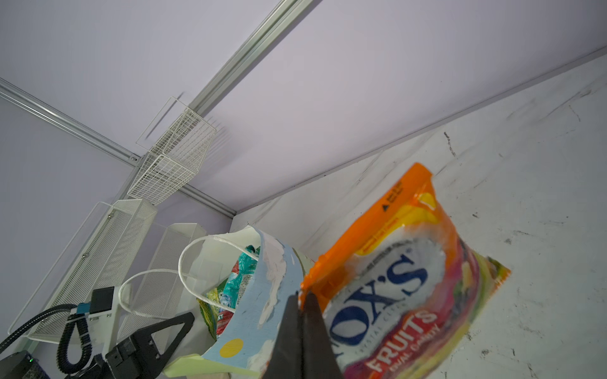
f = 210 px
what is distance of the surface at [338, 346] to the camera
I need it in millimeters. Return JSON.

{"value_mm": 98}

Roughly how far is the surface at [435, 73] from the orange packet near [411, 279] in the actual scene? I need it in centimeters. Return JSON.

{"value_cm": 49.2}

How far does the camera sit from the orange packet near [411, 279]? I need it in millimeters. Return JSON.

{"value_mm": 98}

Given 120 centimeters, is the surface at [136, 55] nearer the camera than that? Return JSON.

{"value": true}

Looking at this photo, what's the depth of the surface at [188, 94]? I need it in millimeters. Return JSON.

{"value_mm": 535}

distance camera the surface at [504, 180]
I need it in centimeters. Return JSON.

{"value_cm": 37.4}

